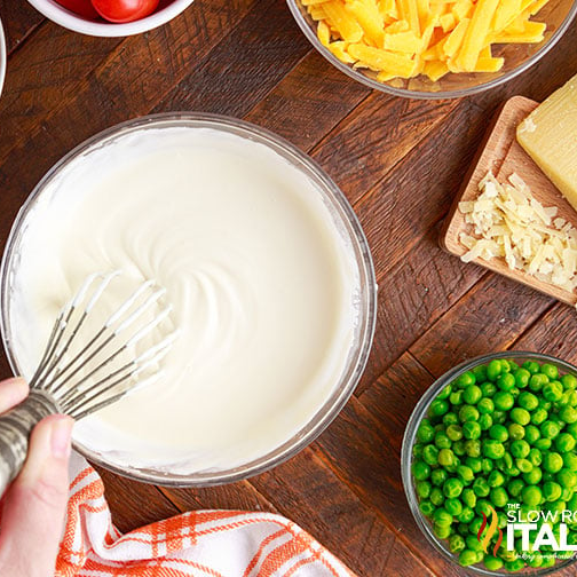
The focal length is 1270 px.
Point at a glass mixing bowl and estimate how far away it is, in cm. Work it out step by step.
Pixel: (341, 227)
Edge pixels: (94, 137), (331, 419)
Size in the image = √((331 - 94)² + (419 - 137)²) = 368 px
Real size ≈ 21.3 cm
Depth = focal length · real size / size in the image = 1270 · 21.3 / 368 = 73.5 cm
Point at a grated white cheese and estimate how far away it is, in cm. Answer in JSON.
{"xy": [535, 240], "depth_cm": 76.5}
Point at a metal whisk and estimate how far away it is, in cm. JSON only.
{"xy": [63, 386], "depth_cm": 71.5}
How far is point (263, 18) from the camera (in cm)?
77.4
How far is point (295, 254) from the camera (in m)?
0.731
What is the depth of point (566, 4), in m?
0.739
